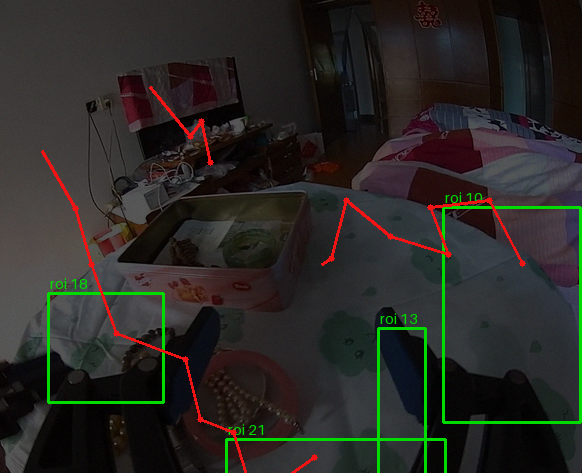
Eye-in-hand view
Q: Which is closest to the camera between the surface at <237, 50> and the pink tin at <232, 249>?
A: pink tin at <232, 249>
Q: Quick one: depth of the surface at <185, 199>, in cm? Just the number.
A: 36.2
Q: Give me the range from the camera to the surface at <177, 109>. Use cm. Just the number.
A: 135.9
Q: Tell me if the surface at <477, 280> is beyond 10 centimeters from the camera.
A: yes
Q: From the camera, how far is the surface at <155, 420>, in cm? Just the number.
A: 4.9
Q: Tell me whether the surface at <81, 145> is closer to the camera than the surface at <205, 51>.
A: yes
